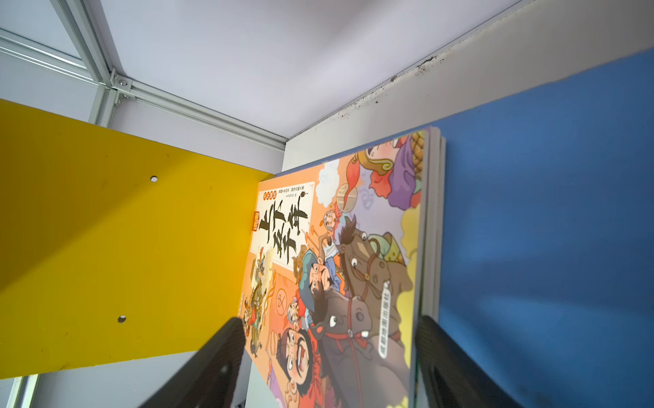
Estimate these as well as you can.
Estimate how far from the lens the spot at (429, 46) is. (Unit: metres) About 0.32 m
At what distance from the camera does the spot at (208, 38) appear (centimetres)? About 36 cm
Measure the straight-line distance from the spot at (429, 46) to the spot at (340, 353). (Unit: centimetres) About 36 cm
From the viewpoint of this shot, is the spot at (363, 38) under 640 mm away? Yes
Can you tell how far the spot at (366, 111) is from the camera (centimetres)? About 41 cm
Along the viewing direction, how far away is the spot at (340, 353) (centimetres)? About 13 cm
